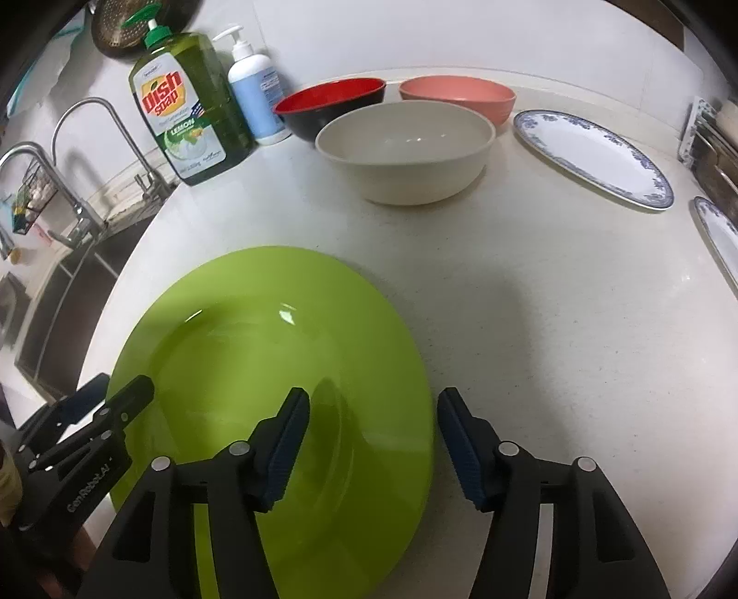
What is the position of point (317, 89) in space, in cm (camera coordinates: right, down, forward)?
(-6.7, -27.1, 25.1)

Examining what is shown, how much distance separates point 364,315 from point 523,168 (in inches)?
8.17

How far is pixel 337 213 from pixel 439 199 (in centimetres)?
7.6

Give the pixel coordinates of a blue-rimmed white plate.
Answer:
(595, 156)

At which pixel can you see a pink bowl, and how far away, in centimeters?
[456,94], 25.5 centimeters

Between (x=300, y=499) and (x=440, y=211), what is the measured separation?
0.193 metres

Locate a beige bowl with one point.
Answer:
[406,147]

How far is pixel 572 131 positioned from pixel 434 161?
30.3cm

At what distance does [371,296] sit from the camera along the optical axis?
0.132 m

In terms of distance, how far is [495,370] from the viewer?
126 mm

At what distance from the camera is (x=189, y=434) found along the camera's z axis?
12.7cm

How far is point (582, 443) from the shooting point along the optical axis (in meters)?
0.097

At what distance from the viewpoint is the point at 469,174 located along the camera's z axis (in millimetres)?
157

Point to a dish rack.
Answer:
[711,143]

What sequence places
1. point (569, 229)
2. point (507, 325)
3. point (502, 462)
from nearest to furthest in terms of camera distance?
point (502, 462) → point (507, 325) → point (569, 229)

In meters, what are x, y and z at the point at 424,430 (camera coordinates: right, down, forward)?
(0.019, 0.041, 0.096)

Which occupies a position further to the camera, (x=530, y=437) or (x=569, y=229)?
(x=569, y=229)

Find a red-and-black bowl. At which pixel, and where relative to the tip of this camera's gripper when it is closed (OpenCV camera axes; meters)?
[332, 106], offset (-0.036, -0.217, 0.063)

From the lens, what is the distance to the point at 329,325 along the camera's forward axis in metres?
0.131

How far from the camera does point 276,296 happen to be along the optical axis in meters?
0.148

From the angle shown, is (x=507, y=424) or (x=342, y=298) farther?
(x=342, y=298)

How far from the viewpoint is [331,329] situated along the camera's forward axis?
129mm
